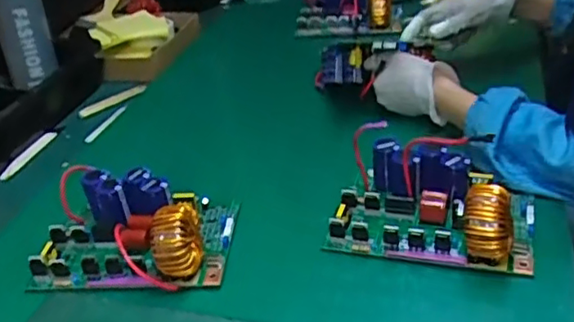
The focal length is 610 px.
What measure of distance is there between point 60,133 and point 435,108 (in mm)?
523

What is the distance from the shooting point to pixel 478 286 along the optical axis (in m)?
0.543

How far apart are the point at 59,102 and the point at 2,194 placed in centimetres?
20.9

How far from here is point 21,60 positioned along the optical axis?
910 mm

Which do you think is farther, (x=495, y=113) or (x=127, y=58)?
(x=127, y=58)

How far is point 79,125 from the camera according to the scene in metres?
0.885

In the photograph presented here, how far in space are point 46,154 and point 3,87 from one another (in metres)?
0.185

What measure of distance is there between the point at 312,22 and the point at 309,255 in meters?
0.598

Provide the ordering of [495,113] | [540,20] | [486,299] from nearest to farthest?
[486,299] → [495,113] → [540,20]

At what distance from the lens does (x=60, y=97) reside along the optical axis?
91.2 centimetres

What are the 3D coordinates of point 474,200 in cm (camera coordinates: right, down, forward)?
(16.5, 3.5, 53.3)

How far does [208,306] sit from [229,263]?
1.87 inches

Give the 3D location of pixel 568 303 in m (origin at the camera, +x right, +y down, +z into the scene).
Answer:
(0.233, 0.118, 0.502)

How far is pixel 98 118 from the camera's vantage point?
2.912 feet

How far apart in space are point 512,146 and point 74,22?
789mm

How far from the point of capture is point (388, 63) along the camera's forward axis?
2.597ft

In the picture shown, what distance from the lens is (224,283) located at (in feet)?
1.850

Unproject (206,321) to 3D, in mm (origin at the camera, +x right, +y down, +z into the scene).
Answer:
(-71, 141, 534)

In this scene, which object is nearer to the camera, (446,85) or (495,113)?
(495,113)

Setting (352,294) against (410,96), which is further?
(410,96)

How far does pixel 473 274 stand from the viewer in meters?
0.552

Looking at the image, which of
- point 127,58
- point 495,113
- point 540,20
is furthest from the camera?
point 127,58

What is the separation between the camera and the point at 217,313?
1.771 feet
